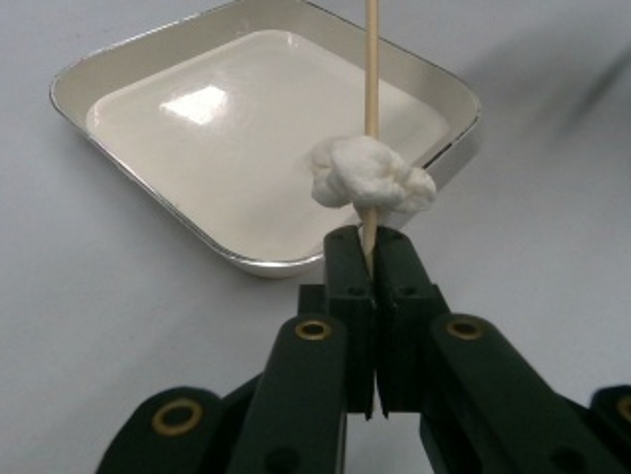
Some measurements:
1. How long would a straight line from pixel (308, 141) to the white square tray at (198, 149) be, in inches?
1.9
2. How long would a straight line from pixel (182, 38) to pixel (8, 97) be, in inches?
3.4
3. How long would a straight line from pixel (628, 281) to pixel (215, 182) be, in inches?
6.6
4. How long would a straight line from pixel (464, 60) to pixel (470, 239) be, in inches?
5.6
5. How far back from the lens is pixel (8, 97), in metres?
0.200
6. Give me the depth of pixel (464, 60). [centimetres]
26.0
